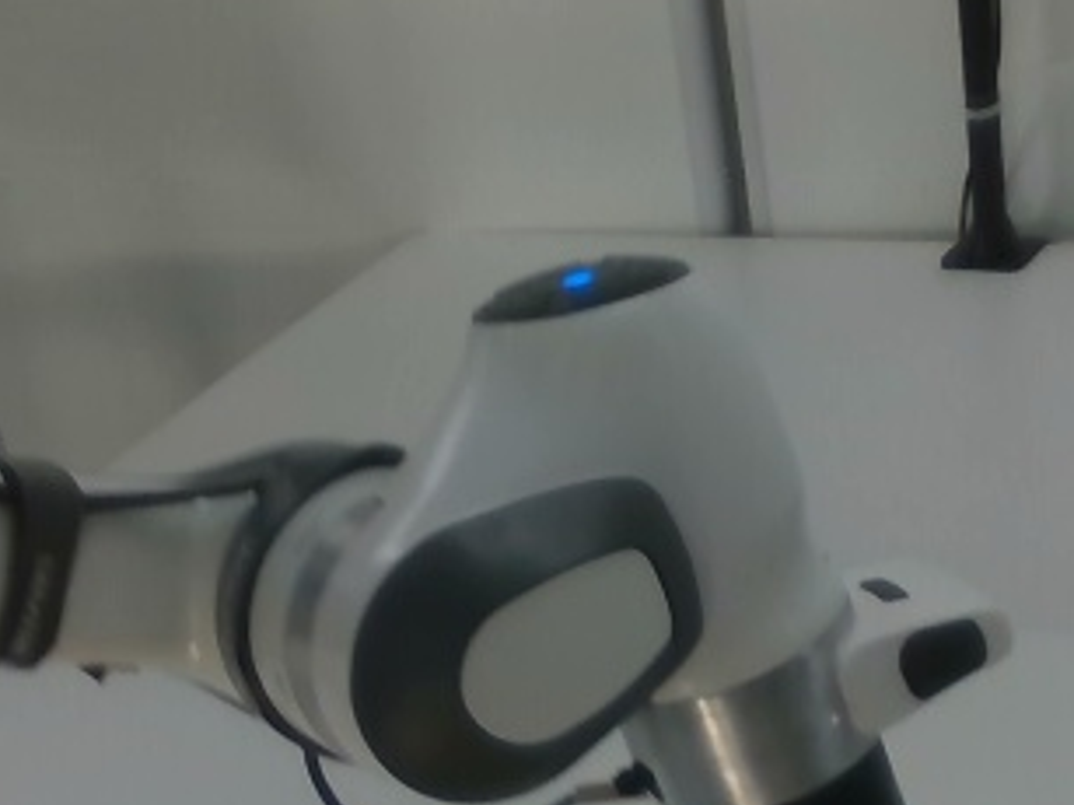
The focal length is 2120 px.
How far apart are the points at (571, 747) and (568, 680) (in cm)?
2.4
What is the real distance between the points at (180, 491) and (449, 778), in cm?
14.2
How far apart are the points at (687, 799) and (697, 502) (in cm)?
10.9
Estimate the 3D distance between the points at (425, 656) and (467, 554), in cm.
3.1
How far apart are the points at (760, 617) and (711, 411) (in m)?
0.07
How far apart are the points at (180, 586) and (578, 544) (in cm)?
14.9
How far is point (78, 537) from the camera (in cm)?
65.4
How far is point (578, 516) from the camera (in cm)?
60.7
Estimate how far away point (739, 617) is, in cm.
65.7
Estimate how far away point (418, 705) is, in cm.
59.9
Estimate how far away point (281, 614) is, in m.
0.63
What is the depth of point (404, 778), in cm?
61.7
